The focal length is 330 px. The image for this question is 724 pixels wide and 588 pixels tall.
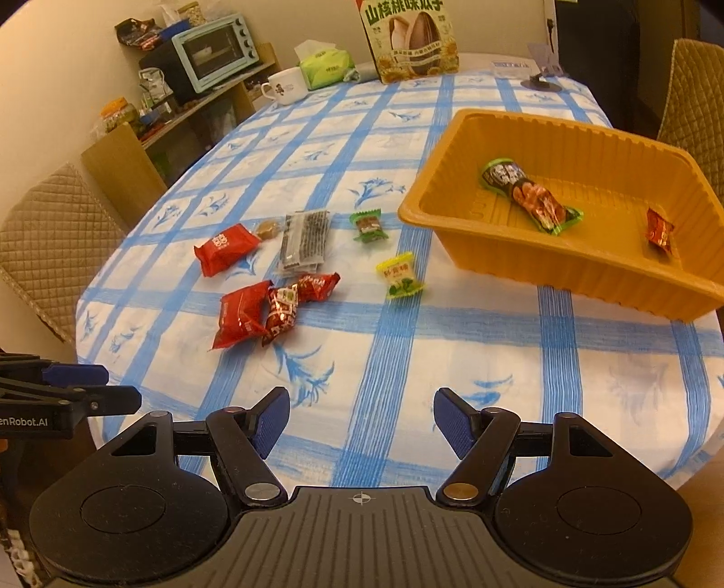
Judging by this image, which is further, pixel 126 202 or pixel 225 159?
pixel 126 202

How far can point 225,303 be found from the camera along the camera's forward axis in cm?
25.8

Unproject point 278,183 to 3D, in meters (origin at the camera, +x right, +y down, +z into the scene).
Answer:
(-0.112, -0.175, 0.427)

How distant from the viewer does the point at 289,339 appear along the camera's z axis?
0.849 feet

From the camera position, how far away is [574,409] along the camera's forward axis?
0.567 feet

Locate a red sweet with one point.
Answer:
(657, 230)

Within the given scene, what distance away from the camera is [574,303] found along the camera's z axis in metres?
0.215

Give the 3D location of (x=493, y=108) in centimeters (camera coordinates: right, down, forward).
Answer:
(21.4, -33.0, 44.6)

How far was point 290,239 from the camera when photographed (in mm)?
301

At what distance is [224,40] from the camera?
3.456ft

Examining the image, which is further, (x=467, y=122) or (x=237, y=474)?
(x=467, y=122)

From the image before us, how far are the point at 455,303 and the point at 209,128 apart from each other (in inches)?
62.28

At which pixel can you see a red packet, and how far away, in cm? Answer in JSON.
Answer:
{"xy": [225, 249], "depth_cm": 32.3}

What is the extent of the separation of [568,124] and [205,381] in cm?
42.1

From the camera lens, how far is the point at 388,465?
0.184 meters

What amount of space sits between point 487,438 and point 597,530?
0.128ft

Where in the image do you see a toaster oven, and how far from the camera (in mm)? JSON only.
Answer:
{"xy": [212, 50], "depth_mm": 1033}

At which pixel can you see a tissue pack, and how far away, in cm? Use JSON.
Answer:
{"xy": [325, 66], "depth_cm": 70.8}

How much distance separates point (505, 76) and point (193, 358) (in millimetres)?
765

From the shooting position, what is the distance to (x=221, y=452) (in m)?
0.069

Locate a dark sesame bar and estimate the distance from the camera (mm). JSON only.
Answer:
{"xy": [306, 242], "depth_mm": 295}

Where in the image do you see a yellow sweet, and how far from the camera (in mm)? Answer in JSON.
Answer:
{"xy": [399, 276], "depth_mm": 256}

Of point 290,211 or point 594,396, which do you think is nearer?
point 594,396
